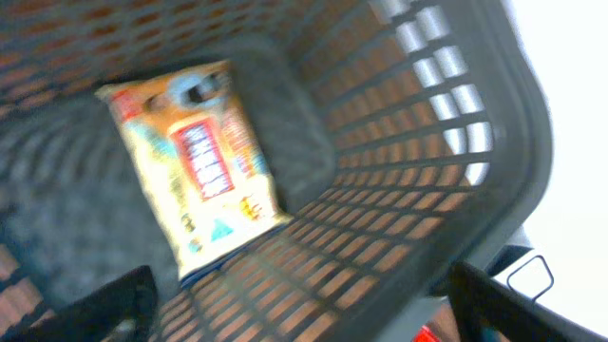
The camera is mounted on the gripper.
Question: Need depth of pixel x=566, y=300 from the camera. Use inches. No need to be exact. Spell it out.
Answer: Twenty-four inches

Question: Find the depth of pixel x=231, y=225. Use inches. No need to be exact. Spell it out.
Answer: Fourteen inches

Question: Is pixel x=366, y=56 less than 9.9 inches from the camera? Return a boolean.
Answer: False

